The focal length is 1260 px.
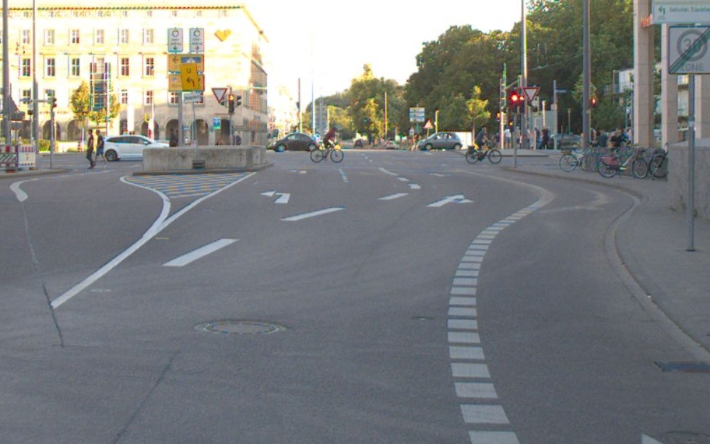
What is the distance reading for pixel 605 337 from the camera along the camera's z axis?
10.3 metres

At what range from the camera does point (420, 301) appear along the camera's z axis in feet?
40.0

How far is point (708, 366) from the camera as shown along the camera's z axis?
9187 millimetres

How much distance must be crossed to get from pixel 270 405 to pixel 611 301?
18.9 ft

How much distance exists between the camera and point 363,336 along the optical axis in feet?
33.2

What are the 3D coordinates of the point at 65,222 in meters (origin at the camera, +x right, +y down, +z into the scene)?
(-4.71, 0.01, 20.34)

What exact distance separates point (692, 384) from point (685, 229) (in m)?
10.8

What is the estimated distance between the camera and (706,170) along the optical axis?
20512 mm

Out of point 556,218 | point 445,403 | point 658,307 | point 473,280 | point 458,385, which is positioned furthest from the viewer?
point 556,218

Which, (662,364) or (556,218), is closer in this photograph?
(662,364)

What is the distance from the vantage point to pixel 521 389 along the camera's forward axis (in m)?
8.12

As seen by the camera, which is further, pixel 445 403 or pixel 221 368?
pixel 221 368

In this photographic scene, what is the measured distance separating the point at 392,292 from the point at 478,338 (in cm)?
262

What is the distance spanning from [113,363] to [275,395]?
1.57 meters

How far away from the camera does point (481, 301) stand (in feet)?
40.0

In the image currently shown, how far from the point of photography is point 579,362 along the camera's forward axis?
9.21m

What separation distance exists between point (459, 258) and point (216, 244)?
329 centimetres

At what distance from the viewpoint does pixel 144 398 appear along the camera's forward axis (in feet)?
25.1

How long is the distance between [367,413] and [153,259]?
325 inches

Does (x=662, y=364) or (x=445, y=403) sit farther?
(x=662, y=364)

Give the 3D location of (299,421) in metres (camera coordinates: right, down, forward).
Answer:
(-0.32, 1.07, 7.17)

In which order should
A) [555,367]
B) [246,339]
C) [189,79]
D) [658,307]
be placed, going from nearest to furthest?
[555,367]
[246,339]
[658,307]
[189,79]

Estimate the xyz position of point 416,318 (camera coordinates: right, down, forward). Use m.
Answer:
(0.54, 0.80, 11.10)
